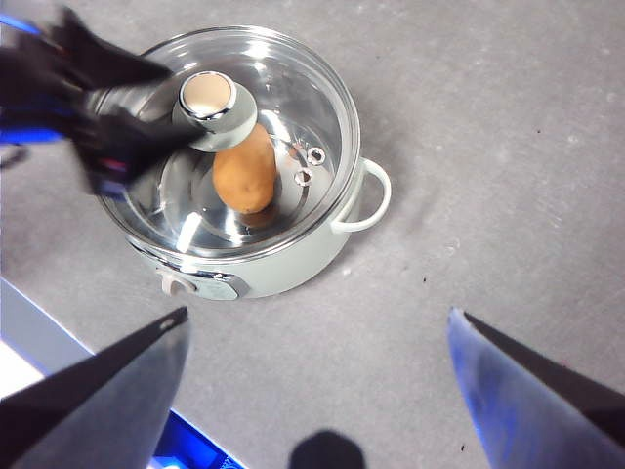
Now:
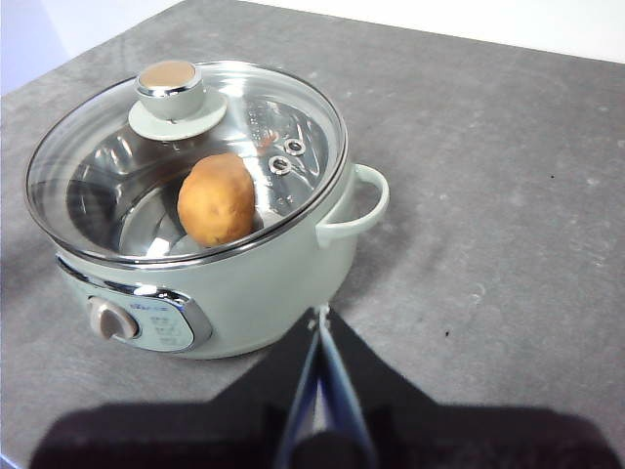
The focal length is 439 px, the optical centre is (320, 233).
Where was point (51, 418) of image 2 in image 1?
[129, 332]
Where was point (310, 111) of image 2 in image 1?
[326, 95]
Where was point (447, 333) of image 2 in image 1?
[425, 279]
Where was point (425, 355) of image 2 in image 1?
[406, 295]
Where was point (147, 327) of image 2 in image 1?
[204, 289]
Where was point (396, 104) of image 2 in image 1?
[408, 27]
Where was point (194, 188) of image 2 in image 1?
[228, 167]
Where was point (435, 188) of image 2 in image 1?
[433, 137]
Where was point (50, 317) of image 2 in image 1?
[109, 249]
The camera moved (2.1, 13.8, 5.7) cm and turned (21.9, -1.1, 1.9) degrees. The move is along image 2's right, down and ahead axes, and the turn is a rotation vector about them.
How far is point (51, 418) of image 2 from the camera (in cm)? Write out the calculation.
In image 1: (129, 332)
Lens distortion: small
Without the rotation = (129, 332) rotated by (-21.9, 1.1, -1.9) degrees = (111, 542)
Disparity in y = 542 − 418 = 124 px
Pixels from centre = 542 − 233 = 309 px
Depth = (focal length × move down − pixels from centre × move ahead) / disparity = (439 × 13.8 − 309 × 5.7) / 124 = (6058.2 − 1761.3) / 124 = 4296.9 / 124 = 34.7 cm
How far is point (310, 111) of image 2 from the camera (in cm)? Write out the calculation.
In image 1: (326, 95)
Lens distortion: small
Without the rotation = (326, 95) rotated by (-21.9, 1.1, -1.9) degrees = (332, 267)
Disparity in y = 267 − 111 = 156 px
Pixels from centre = 267 − 233 = 34 px
Depth = (focal length × move down − pixels from centre × move ahead) / disparity = (439 × 13.8 − 34 × 5.7) / 156 = (6058.2 − 193.8) / 156 = 5864.4 / 156 = 37.6 cm
